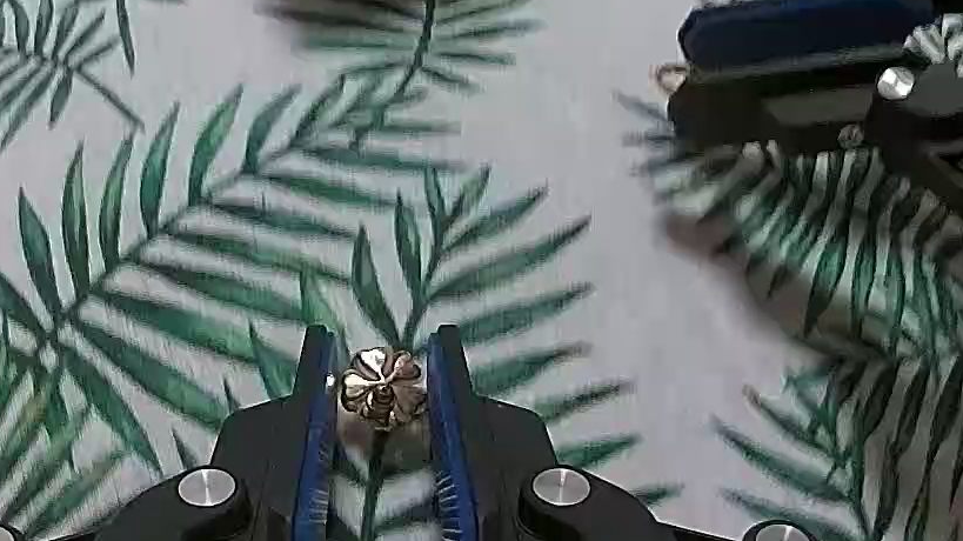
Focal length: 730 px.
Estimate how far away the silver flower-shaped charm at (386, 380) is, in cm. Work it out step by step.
Physical span ≈ 1.5 cm
Endpoints: (372, 427), (396, 349)
Span in the image = √((396 − 372)² + (427 − 349)²) = 82 px
Distance = focal length × physical span ÷ span in the image = 730 × 1.5 ÷ 82 = 13.4 cm
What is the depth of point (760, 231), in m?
0.154
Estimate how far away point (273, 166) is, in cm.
17.0
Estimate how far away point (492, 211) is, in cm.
16.0
